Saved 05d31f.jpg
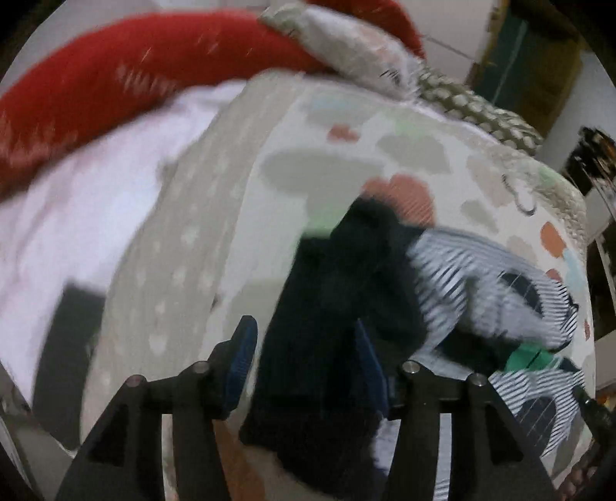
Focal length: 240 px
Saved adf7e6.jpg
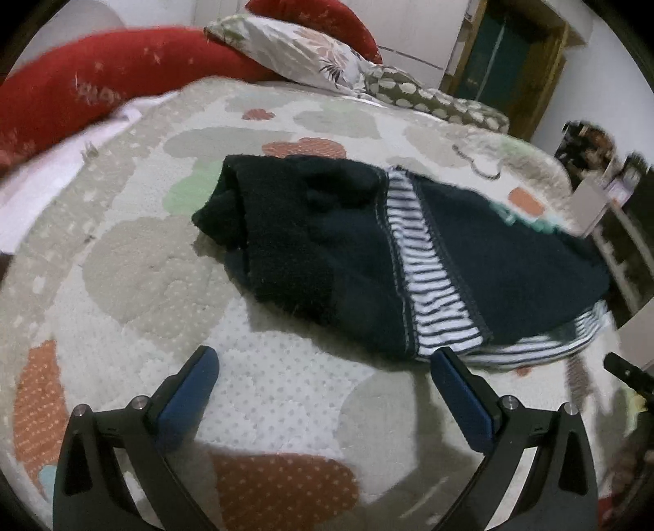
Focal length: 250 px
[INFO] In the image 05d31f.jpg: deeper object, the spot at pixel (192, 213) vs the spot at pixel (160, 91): spot at pixel (160, 91)
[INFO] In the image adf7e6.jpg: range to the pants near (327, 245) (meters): 0.12
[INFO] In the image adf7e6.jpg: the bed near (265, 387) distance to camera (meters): 0.10
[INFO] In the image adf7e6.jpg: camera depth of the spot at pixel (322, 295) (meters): 0.10
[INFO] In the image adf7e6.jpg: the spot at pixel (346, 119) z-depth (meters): 0.31
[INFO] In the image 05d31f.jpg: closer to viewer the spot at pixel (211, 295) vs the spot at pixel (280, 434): spot at pixel (280, 434)
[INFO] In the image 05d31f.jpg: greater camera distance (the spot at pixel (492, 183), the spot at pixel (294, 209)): spot at pixel (492, 183)
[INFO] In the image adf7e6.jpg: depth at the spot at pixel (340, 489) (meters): 0.07
